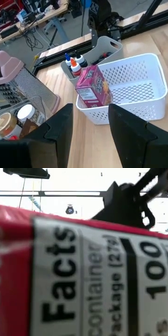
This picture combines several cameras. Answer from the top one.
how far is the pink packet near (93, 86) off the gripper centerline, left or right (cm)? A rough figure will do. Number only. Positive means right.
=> 2
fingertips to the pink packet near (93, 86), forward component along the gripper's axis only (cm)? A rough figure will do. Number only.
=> 21
